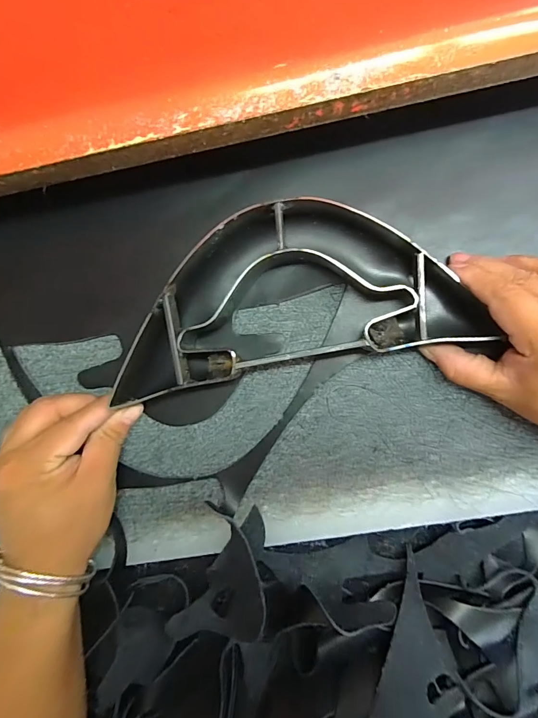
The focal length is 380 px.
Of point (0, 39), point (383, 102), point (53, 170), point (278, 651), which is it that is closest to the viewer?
point (0, 39)

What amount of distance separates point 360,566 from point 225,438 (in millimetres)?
143

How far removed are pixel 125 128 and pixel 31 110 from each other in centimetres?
5.5

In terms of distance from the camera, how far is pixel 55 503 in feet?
0.82

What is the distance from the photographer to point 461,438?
26.6cm

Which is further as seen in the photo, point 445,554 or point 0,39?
point 445,554

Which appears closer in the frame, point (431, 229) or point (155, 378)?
point (431, 229)

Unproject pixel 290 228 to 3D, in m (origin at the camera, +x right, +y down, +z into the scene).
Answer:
(0.017, -0.098, 0.273)

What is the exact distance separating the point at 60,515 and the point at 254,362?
0.471 feet

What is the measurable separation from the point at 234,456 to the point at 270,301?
0.12 m

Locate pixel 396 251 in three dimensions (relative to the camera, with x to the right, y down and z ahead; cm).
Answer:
(9.4, -8.0, 26.4)

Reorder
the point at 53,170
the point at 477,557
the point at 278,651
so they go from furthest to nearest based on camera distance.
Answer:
the point at 278,651 → the point at 477,557 → the point at 53,170

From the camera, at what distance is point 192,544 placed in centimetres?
29.7

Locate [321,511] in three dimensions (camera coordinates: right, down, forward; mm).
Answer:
(39, 104, 283)

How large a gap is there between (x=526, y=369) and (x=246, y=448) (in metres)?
0.19

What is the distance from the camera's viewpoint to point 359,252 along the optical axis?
0.890 feet

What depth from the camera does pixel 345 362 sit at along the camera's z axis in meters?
0.28

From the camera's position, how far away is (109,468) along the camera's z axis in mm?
281

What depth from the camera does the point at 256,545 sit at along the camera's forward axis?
0.28 m

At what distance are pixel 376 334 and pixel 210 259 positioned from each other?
0.13 meters

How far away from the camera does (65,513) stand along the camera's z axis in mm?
251

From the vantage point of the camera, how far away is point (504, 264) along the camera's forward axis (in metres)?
0.23

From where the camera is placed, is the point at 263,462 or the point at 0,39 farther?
the point at 263,462
